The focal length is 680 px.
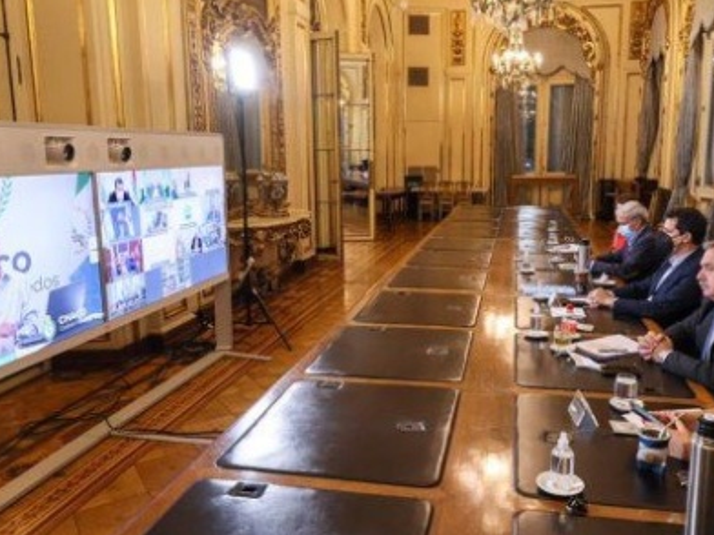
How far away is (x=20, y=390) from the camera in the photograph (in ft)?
12.5

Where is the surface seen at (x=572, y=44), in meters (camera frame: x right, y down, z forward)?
(3.88, -4.00, 11.99)

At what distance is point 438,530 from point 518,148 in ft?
39.2

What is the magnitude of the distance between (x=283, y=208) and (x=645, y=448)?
512 cm

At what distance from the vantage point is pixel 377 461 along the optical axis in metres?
1.49

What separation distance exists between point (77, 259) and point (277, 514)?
1.93 metres

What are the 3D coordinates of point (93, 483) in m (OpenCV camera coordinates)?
(-1.05, 0.87, 2.76)

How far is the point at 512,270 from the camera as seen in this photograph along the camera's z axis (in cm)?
382

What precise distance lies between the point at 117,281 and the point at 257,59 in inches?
137

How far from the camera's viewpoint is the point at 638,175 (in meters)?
10.6

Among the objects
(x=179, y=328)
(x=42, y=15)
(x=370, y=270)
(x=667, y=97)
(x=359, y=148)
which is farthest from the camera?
(x=359, y=148)

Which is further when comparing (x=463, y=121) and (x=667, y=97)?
(x=463, y=121)

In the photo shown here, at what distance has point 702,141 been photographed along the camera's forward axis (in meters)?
7.41

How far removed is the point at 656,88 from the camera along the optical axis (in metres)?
10.1

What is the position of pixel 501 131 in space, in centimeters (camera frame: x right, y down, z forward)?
(270, -252, 1247)

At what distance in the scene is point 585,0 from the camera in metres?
11.2

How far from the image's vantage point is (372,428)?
1669 millimetres

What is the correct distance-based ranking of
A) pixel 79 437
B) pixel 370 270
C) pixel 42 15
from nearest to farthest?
pixel 79 437 → pixel 42 15 → pixel 370 270

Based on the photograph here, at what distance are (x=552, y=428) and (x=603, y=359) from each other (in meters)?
0.65

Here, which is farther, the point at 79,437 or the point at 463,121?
the point at 463,121

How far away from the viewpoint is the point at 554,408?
177 centimetres

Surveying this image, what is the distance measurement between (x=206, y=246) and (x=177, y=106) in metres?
1.25

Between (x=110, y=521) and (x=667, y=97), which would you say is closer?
(x=110, y=521)
